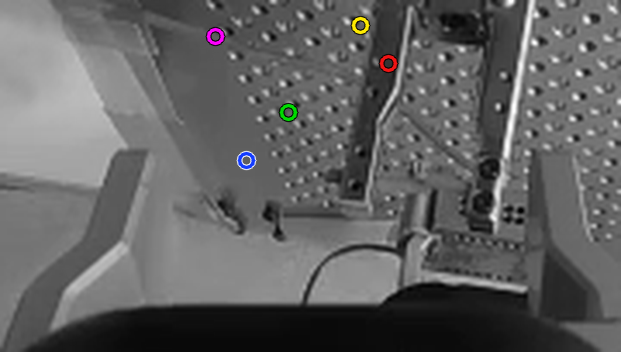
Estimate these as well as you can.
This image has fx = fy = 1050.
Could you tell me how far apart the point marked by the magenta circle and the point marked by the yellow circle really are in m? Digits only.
0.070
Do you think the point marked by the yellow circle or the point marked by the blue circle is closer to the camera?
point marked by the yellow circle
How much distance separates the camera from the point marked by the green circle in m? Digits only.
0.538
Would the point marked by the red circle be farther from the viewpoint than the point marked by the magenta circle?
No
